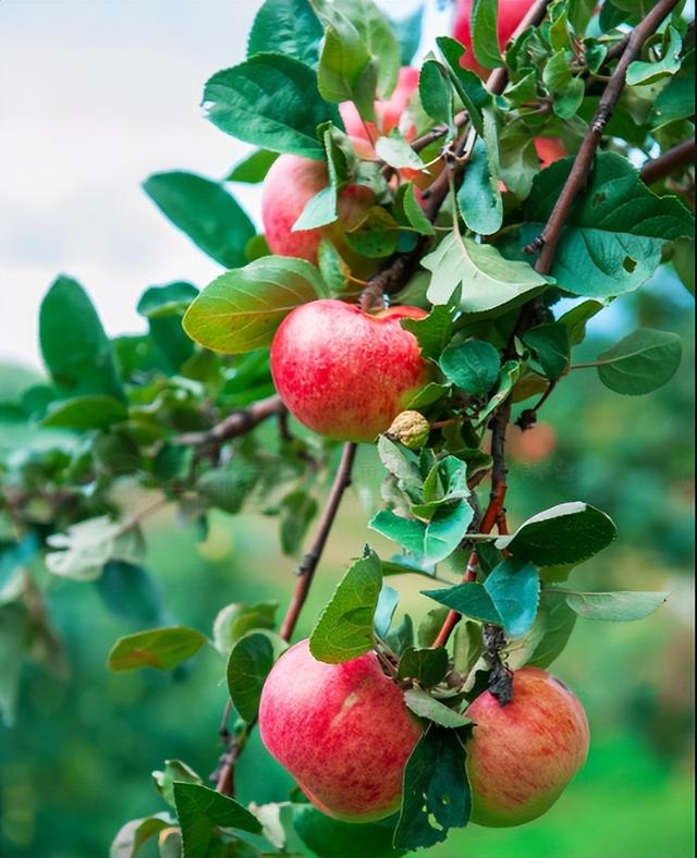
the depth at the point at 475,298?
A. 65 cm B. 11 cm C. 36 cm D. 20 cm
A
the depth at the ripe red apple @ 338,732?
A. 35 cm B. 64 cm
B
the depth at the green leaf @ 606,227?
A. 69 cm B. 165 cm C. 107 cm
A
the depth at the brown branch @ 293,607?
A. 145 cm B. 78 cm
B
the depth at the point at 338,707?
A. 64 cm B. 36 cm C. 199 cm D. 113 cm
A
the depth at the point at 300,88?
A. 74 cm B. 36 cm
A
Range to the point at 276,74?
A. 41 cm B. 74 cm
B
